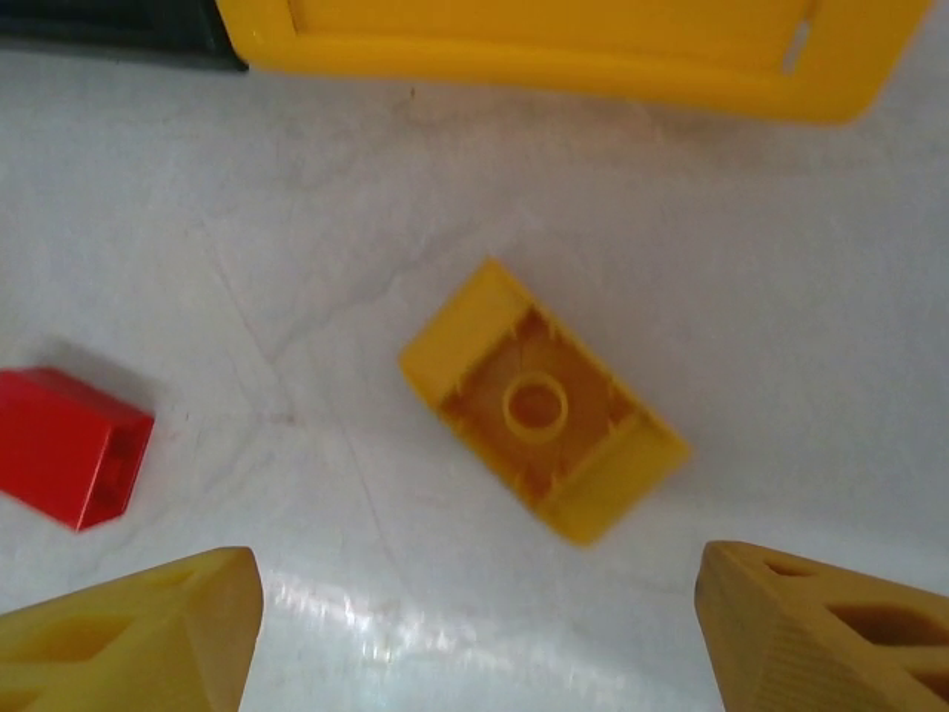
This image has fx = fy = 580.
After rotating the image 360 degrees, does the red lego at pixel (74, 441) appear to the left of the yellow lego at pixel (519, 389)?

yes

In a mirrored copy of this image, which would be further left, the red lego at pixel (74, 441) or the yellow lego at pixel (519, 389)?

the yellow lego

